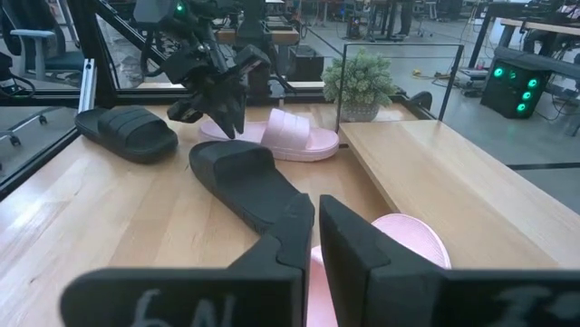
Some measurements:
Q1. Given the spot at pixel (54,33) and the spot at pixel (42,286), return the one closer to the camera.
A1. The spot at pixel (42,286)

Q2. Work out how far the spot at pixel (298,182) is from the spot at pixel (363,213).
A2. 11.1 centimeters

Q3. what is distance of the spot at pixel (363,213) to the camera
A3. 39.3 centimeters

